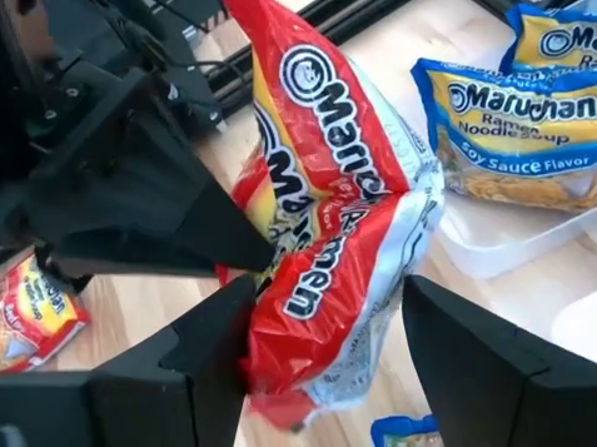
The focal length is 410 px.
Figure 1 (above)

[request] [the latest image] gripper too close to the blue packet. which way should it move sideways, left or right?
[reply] left
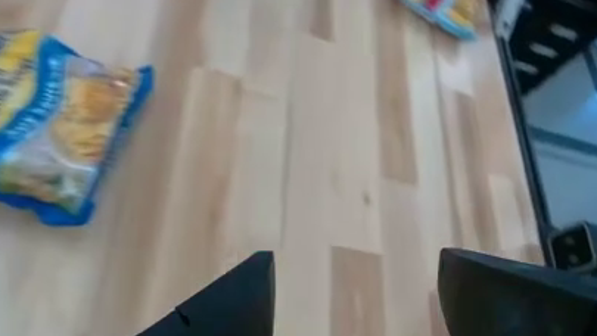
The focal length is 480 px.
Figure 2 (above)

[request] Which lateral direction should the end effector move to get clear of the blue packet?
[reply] right
